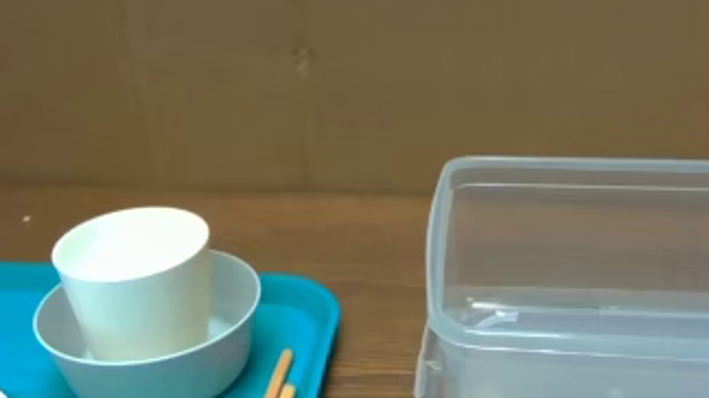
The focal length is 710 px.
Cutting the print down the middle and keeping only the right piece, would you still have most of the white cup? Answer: No.
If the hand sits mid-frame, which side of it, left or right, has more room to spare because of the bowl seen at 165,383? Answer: Right.
